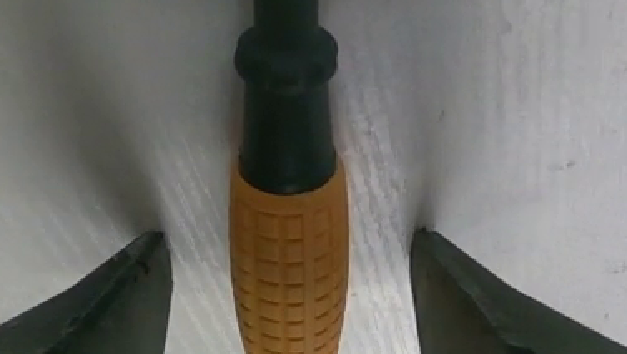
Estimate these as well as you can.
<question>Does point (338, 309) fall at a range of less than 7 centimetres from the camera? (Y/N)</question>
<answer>N</answer>
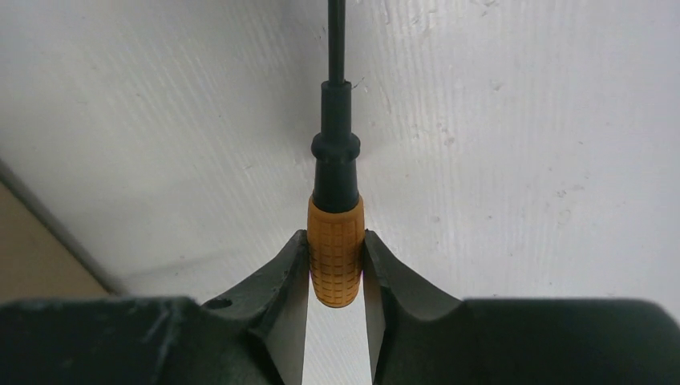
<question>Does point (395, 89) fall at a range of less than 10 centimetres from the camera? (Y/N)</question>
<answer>N</answer>
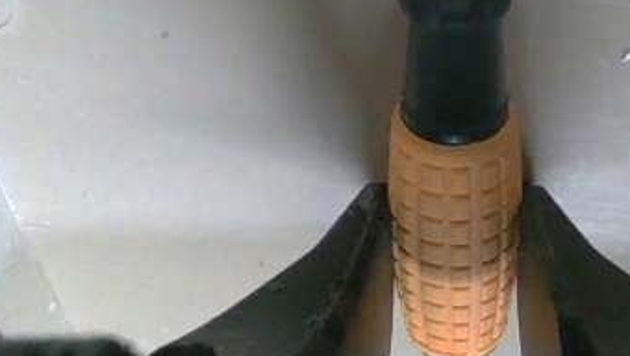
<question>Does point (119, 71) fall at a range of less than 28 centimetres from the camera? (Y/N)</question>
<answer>Y</answer>
